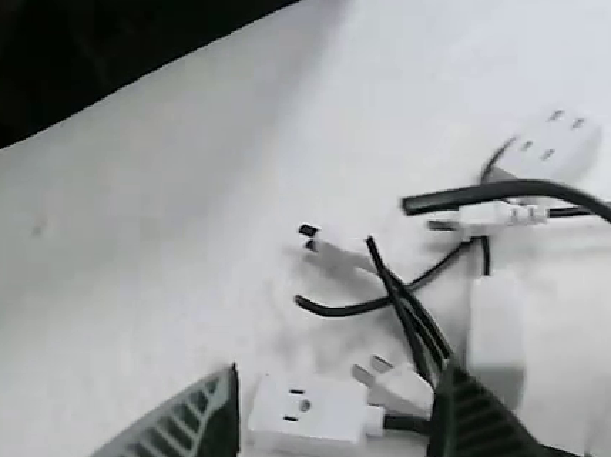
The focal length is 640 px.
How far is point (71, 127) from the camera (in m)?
0.501
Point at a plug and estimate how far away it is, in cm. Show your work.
Position in the image: (315, 417)
Endpoints: (252, 409), (382, 424)
Span in pixels = √((382 − 252)² + (424 − 409)²) = 131 px
Real span ≈ 5.5 cm
Depth = focal length × real span ÷ span in pixels = 640 × 5.5 ÷ 131 = 26.9 cm
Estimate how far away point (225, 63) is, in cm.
48.0
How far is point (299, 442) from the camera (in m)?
0.264
